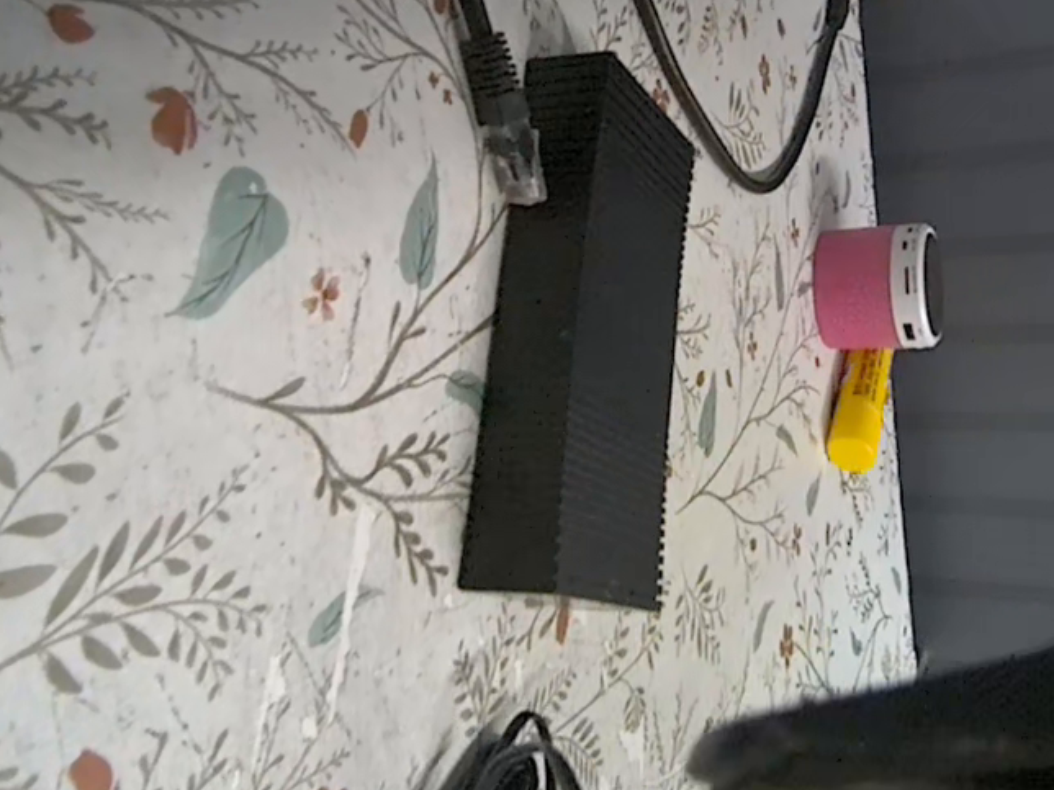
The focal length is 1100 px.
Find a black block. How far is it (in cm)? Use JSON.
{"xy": [590, 272], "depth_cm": 29.5}
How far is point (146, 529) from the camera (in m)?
0.192
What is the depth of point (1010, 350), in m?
0.740
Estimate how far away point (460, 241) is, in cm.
28.7
